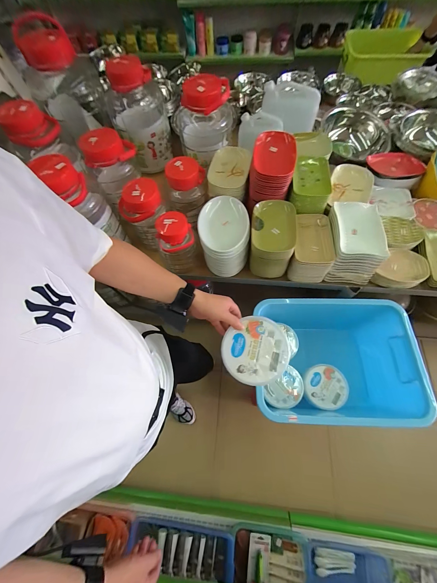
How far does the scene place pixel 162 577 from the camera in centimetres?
68.9

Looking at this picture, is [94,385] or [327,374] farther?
[327,374]

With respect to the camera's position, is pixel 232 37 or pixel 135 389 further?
pixel 232 37

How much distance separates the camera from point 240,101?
44.82 inches

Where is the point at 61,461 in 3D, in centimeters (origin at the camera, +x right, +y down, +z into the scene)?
(-16.5, 17.9, 24.1)

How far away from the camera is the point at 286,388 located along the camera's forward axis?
2.575 ft

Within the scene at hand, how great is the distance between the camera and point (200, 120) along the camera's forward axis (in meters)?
0.811

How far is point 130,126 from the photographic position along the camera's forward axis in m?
0.887

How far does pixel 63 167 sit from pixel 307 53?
2.215m

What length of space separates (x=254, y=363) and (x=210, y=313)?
0.145 metres

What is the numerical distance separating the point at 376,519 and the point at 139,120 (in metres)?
2.042

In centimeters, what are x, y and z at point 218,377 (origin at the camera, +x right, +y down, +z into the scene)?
(0.1, 47.9, 128.5)

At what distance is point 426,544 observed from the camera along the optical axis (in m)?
0.931

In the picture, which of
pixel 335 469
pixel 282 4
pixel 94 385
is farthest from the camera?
pixel 282 4

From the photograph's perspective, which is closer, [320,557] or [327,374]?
[327,374]

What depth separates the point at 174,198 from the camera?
2.613 ft

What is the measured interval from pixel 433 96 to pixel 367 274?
1080 millimetres

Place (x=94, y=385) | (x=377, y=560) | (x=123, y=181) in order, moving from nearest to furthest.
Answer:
(x=94, y=385) → (x=123, y=181) → (x=377, y=560)

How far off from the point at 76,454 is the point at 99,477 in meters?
0.091

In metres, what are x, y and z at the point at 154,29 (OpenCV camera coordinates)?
(-0.484, -1.981, 1.733)

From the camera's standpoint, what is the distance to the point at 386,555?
0.887 meters

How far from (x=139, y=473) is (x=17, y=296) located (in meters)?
1.297

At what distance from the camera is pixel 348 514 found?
44.55 inches
